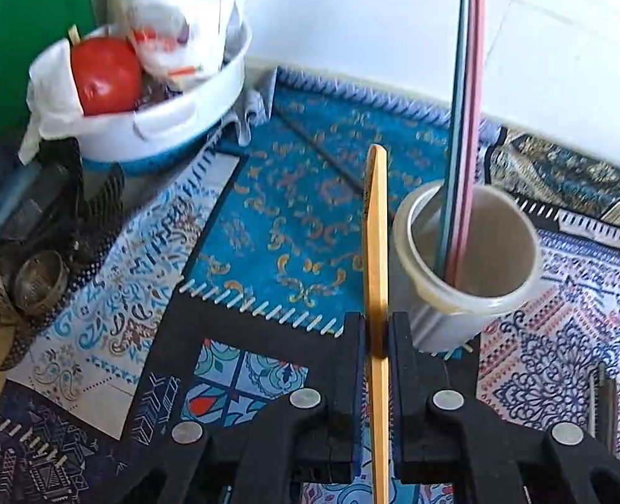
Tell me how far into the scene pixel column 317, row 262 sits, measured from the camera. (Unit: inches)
11.9 inches.
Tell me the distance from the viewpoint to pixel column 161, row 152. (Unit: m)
0.279 meters.
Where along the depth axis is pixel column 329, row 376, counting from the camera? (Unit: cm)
8.7 centimeters.
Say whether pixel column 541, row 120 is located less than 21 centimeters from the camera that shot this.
Nope.
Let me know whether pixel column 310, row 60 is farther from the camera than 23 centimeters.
Yep.
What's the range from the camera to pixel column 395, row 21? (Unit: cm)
29.6 centimeters.
